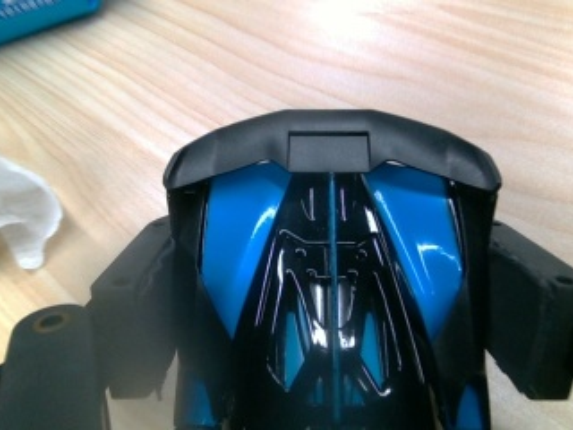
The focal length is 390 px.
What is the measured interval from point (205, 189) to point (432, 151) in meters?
0.04

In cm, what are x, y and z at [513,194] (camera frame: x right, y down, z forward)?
(7.7, -0.7, 13.2)

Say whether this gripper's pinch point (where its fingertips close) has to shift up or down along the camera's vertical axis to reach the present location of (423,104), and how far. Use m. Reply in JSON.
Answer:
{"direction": "up", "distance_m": 0.052}

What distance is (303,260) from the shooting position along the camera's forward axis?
0.245 feet

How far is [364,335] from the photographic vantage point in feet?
0.24

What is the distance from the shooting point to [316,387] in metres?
0.07

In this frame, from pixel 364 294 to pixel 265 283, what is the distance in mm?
19

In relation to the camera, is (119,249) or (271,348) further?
(119,249)

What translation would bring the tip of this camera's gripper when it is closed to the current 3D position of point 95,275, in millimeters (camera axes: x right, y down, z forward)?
(-78, 13, 28)

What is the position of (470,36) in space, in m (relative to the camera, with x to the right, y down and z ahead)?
(0.079, -0.077, 0.167)

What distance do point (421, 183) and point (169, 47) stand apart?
16.3cm

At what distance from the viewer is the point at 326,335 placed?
73 mm

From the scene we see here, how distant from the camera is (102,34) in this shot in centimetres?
20.3

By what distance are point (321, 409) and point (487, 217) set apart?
0.05 m

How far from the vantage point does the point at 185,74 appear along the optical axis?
7.11 inches

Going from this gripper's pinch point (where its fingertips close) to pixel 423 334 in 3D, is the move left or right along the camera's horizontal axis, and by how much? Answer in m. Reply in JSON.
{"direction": "right", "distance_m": 0.017}

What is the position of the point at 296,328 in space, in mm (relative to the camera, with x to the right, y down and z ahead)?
(2, 22, 74)

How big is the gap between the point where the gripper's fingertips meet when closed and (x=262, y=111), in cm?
7.5

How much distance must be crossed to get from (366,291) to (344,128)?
0.03m

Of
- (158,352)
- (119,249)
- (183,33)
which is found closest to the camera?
(158,352)

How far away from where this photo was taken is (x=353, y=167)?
73mm

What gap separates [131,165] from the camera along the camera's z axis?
0.16m

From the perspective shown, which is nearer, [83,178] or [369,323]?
[369,323]

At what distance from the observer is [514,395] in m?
0.10

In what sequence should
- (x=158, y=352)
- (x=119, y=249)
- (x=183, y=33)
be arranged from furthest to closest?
(x=183, y=33) > (x=119, y=249) > (x=158, y=352)

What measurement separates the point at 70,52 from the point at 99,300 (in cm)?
18.5

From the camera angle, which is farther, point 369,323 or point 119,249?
point 119,249
